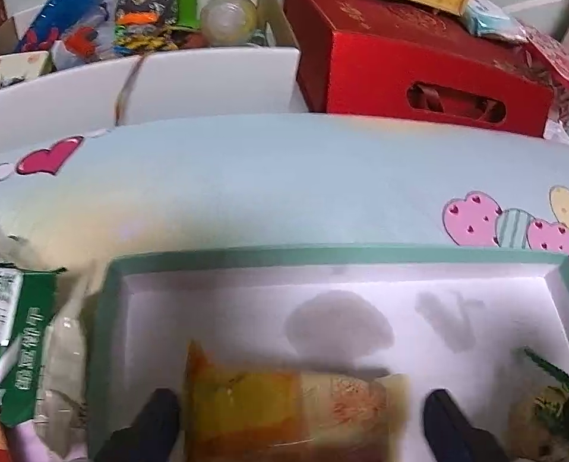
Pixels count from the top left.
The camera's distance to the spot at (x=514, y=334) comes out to 0.190 metres.
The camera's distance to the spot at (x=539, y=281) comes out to 0.217 metres.
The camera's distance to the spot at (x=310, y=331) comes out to 0.178 metres.
